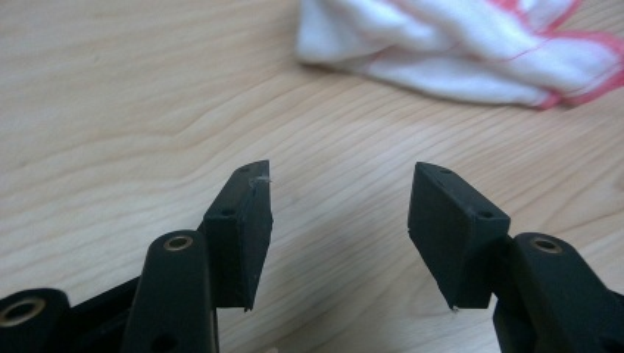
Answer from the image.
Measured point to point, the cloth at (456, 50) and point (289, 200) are 11.2 cm apart.
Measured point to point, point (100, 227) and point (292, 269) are 8.0 cm apart.
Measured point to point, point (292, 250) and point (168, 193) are 5.9 cm apart.
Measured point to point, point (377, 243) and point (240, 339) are 6.2 cm apart.
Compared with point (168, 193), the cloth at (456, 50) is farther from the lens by 2.1 cm.
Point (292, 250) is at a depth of 12.7 cm.
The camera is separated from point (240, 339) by 11.1 cm.
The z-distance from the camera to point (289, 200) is 13.7 cm.
